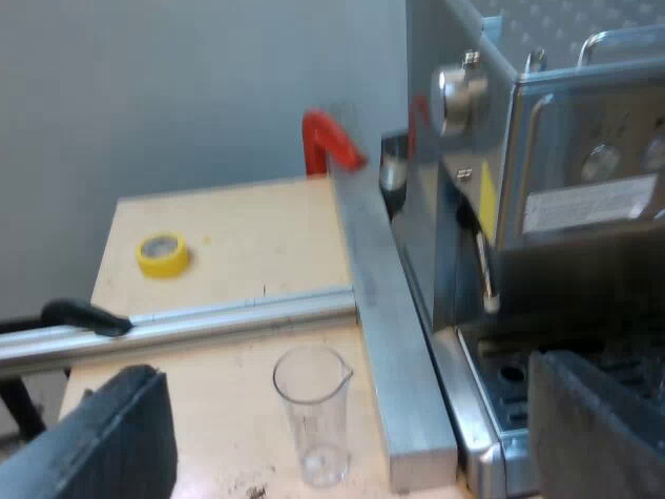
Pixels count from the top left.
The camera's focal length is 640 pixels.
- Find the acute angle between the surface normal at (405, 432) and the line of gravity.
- About 1 degree.
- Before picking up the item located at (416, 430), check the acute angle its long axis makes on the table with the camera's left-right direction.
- About 84 degrees.
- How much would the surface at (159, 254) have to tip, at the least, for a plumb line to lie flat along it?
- About 90 degrees.
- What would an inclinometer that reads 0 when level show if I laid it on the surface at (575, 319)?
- About 3 degrees.
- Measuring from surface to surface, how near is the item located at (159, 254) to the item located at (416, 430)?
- About 17.4 cm.
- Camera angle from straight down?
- About 50 degrees.
